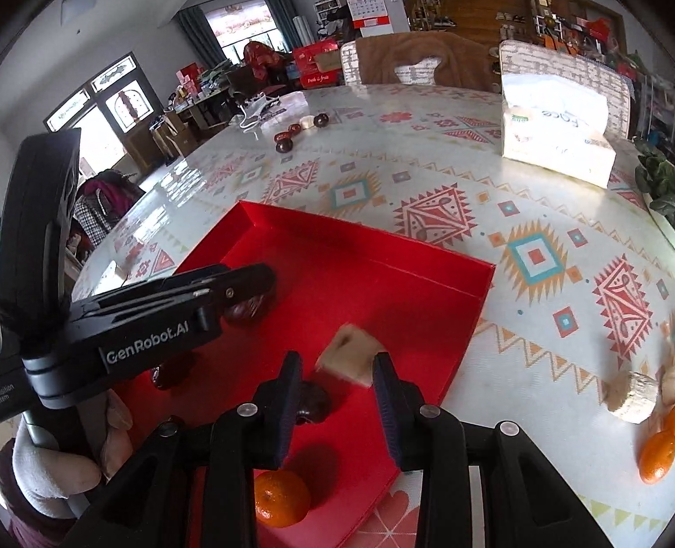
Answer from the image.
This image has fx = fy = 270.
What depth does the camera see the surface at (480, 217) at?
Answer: About 20.3 cm
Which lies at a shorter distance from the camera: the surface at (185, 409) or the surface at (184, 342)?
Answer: The surface at (184, 342)
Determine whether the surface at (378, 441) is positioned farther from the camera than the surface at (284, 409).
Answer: Yes
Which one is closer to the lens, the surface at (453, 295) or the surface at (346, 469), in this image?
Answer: The surface at (346, 469)
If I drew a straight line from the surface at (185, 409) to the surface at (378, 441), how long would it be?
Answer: About 14.5 cm
